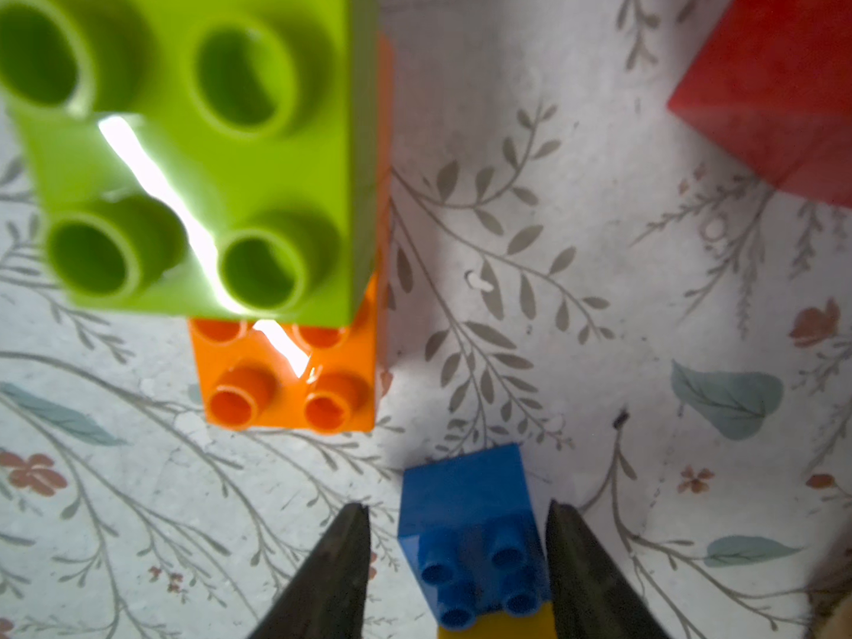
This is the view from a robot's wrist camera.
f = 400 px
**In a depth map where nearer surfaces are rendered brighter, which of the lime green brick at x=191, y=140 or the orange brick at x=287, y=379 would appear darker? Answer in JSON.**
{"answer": "the orange brick"}

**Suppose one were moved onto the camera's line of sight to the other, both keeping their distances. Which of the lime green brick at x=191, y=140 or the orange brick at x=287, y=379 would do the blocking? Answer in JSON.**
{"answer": "the lime green brick"}

